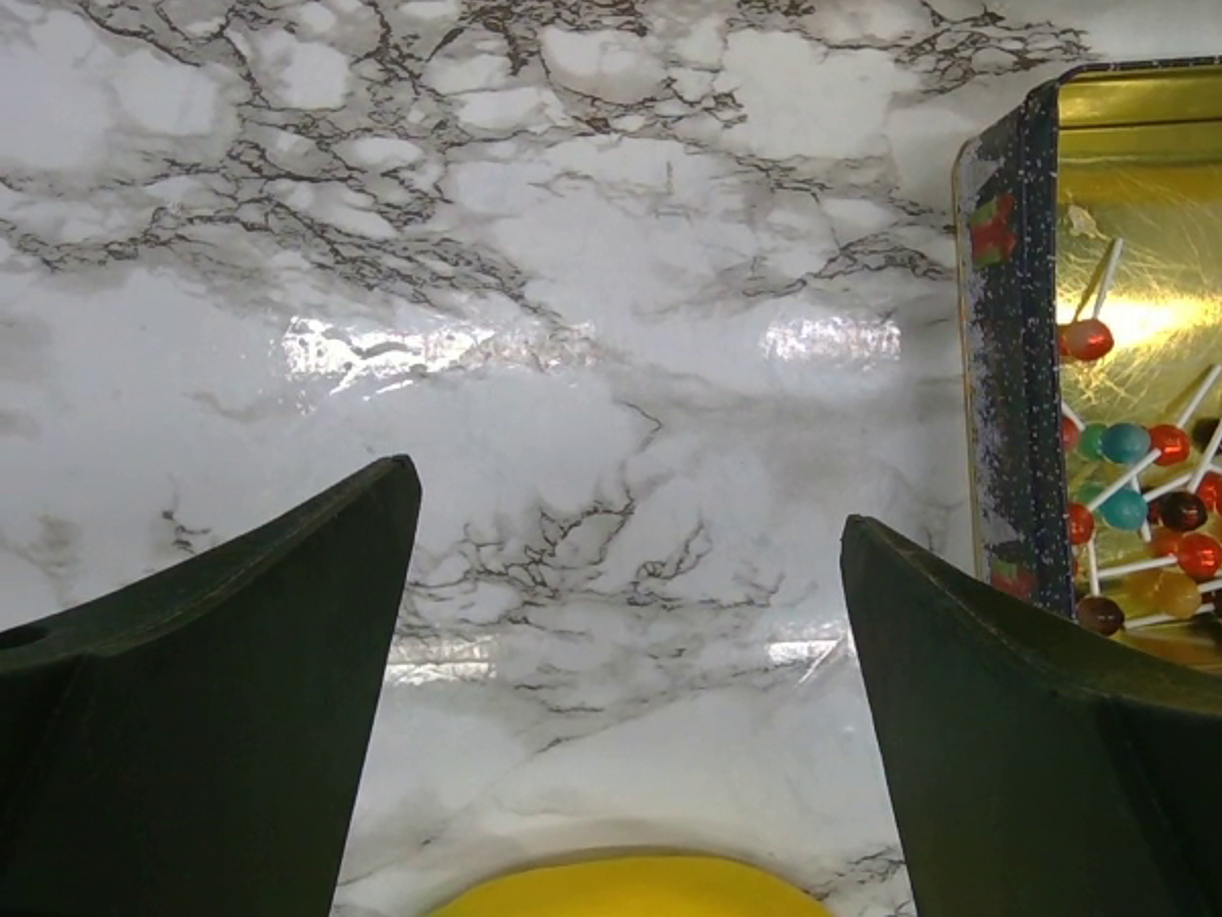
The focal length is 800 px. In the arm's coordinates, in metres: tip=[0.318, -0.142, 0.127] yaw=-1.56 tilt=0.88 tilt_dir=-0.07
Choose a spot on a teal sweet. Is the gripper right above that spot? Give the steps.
Teal sweet: at (1127, 440)
Spot straight below the gripper: (606, 497)
Error right in the picture ~ 0.167 m
Error up in the picture ~ 0.017 m
Picture right, in the arm's axes = (cos(yaw), sin(yaw)) = (cos(-1.56), sin(-1.56)) = (0.011, -1.000)
Picture up, in the arm's axes = (-sin(yaw), cos(yaw)) = (1.000, 0.011)
Move = error right * picture right + error up * picture up = 0.167 * (0.011, -1.000) + 0.017 * (1.000, 0.011) = (0.019, -0.167) m
Goal = tip + move = (0.318, -0.142) + (0.019, -0.167) = (0.337, -0.309) m
Length of the move = sqrt(0.019**2 + (-0.167)**2) = 0.168 m
Lined up (within 0.02 m)? 0.168 >= 0.02, so no
